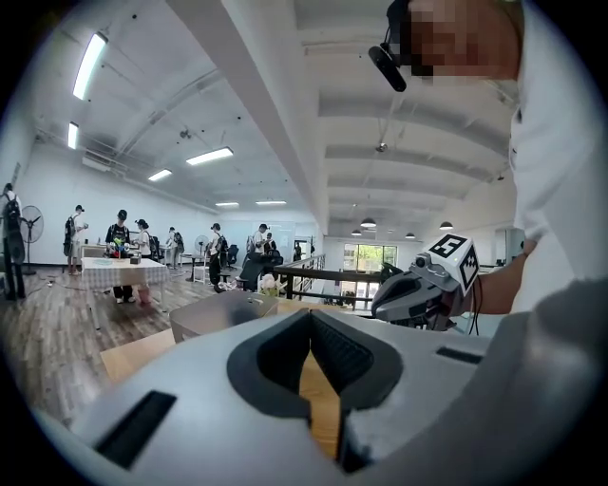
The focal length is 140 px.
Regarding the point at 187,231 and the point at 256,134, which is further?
the point at 187,231

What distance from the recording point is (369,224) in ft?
14.622

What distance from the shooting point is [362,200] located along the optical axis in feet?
18.183

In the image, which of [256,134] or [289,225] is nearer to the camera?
[256,134]

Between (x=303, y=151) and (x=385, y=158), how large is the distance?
2671mm

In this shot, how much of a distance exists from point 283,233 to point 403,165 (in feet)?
15.498

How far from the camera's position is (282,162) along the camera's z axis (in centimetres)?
151.1

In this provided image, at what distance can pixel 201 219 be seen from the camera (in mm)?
5548

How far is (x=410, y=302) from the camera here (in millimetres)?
163

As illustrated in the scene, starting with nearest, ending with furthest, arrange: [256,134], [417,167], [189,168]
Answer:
[256,134] → [417,167] → [189,168]

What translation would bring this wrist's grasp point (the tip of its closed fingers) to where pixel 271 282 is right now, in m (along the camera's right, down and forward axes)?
(-0.199, 0.182, 0.659)

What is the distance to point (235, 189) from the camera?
5.594 meters

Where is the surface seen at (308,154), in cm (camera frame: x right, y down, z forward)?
(3.8, -123.7, 188.2)

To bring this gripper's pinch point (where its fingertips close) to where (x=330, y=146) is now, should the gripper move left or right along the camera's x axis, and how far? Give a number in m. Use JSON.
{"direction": "right", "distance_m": 0.602}

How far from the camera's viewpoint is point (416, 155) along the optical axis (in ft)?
9.375

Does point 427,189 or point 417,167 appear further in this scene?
point 427,189

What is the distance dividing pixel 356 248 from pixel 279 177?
13.115 ft

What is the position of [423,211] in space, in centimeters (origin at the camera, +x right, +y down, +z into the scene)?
(506.5, -125.2, 511.9)

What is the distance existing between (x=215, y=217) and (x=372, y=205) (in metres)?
6.966

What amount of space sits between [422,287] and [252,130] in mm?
3694

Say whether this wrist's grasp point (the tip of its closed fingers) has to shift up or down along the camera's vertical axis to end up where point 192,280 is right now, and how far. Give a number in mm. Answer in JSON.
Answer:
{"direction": "down", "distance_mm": 1109}

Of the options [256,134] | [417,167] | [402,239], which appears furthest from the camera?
[402,239]

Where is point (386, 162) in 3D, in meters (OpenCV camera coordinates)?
(2.231, -2.151, 3.396)

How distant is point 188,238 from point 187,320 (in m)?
6.476

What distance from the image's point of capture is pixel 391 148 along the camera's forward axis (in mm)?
2765

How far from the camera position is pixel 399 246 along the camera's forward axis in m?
5.456

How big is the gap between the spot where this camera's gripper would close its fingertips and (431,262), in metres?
0.216
